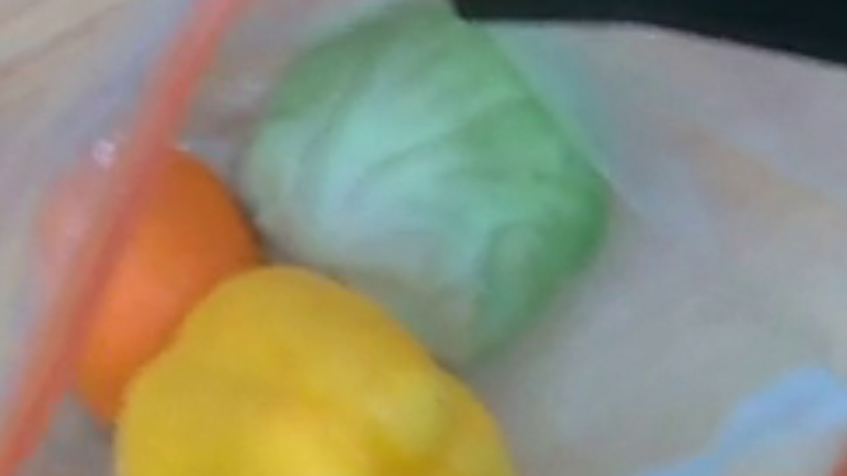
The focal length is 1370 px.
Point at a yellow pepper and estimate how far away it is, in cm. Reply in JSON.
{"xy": [299, 449], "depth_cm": 26.8}
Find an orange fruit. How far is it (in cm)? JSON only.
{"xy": [190, 239], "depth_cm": 32.9}
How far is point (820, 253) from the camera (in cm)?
41.6
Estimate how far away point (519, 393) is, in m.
0.401
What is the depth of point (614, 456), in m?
0.397
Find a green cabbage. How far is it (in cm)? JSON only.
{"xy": [407, 169], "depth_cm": 32.4}
